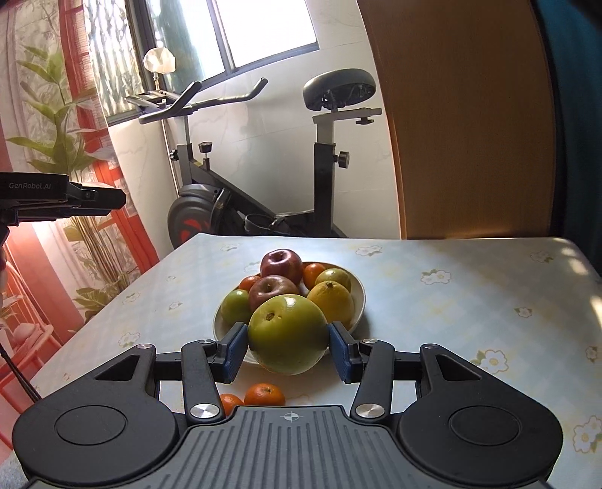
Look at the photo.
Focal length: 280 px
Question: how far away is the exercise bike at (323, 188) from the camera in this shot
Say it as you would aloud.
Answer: Thirty-four inches

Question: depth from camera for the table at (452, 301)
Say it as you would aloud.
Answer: Twelve inches

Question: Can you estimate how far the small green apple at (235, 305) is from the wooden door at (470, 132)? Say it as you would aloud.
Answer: Eighteen inches

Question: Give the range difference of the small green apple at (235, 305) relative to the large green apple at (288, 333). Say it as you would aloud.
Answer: Nine inches

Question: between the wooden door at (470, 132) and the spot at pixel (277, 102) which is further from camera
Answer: The spot at pixel (277, 102)

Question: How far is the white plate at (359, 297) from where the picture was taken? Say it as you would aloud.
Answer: Thirteen inches

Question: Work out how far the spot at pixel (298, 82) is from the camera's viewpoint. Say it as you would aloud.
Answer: Thirty-seven inches

